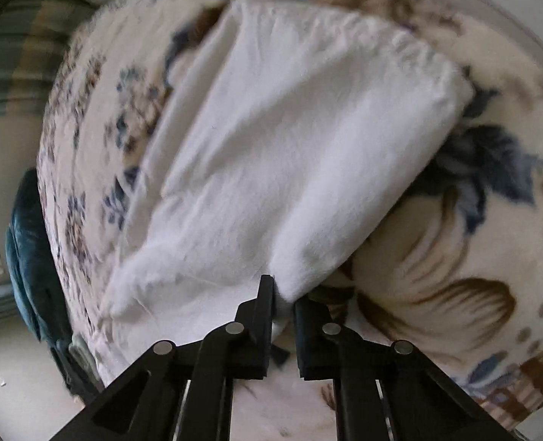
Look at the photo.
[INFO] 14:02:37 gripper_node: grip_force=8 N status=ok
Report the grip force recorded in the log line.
The recorded grip force is 8 N.
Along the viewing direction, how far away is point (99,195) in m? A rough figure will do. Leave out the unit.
0.30
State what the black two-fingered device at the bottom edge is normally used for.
grasping and holding objects
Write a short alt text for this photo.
Black gripper pinching white cloth over floral fabric
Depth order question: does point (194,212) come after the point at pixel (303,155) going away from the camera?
yes
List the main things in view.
white cloth, floral fabric, black gripper fingers
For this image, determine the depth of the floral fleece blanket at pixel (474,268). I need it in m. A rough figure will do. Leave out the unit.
0.09
